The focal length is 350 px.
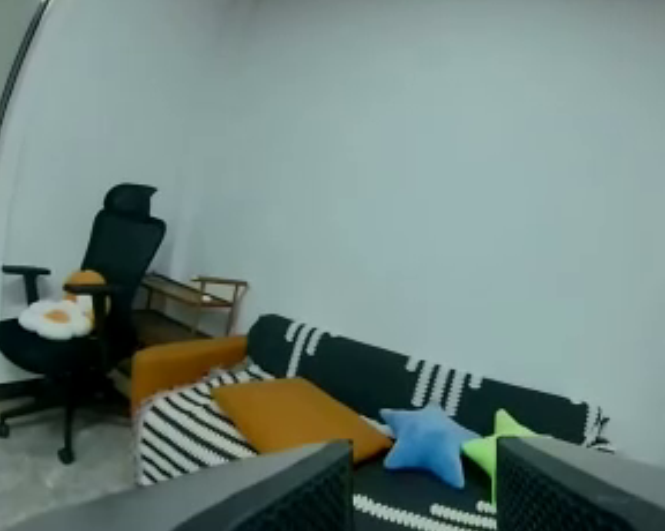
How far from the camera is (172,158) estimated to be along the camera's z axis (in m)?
2.052

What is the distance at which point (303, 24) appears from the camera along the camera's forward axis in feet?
6.105

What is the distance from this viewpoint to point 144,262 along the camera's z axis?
1564mm

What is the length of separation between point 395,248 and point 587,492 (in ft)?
4.639

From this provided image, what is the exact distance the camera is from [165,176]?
6.695 feet

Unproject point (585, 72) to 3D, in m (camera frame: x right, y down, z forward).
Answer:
(0.991, -0.823, 1.089)

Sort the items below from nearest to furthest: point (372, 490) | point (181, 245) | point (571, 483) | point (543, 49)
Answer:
point (571, 483) < point (372, 490) < point (543, 49) < point (181, 245)

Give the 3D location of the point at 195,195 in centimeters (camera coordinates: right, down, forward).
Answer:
(-83.6, -42.0, 212.2)

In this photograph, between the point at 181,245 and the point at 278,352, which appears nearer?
the point at 278,352

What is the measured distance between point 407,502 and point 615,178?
132.7 centimetres

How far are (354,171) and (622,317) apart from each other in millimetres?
1279

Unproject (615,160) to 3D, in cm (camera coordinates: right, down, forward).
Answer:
(104.7, -42.0, 102.1)

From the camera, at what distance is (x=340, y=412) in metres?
1.185

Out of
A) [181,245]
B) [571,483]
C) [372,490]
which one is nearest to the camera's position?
[571,483]

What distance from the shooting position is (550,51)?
116.6cm

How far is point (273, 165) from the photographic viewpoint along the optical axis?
1.829 m

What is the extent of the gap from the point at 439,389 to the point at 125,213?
1618mm

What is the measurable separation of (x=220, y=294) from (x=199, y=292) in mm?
177

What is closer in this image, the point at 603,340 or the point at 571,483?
the point at 571,483

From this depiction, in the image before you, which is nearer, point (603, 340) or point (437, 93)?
point (603, 340)

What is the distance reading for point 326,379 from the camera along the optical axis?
56.74 inches

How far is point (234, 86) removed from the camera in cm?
207.2

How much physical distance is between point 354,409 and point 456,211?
0.902 metres
